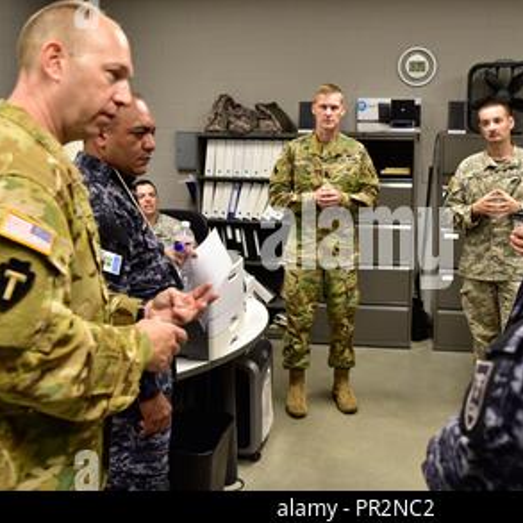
Input: I'd like the distance from the camera to pixel (184, 429). [feet] Roughly is fine.
Output: 11 ft
Input: Is the man in blue digital camouflage uniform seen at (132, 279) more remote from the camera than the combat boot seen at (297, 395)? Yes or no?
Output: no
Input: please estimate depth for pixel (436, 107)
[feet] Roughly is fine.
Output: 19 ft
